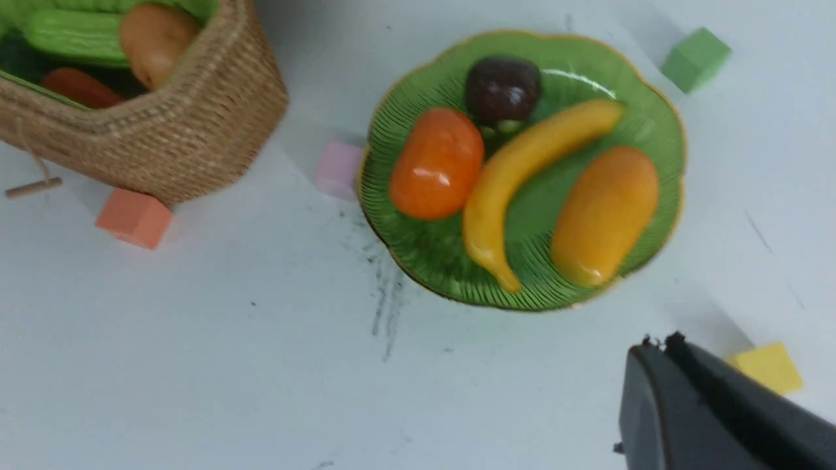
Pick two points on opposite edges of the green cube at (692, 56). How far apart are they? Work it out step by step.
Actual size: about 4.0 cm
Edge pixels: (678, 44), (713, 75)
Size in pixels = sqrt((713 - 678)^2 + (75 - 44)^2) = 47 px
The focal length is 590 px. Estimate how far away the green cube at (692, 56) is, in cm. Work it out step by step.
Distance from the camera = focal length * actual size / size in pixels = 590 * 4.0 / 47 = 50.2 cm
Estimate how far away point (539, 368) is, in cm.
43.9
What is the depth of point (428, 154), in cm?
41.6
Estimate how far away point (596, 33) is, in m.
0.535
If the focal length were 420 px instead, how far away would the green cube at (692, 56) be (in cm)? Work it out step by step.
Distance from the camera = focal length * actual size / size in pixels = 420 * 4.0 / 47 = 35.7 cm
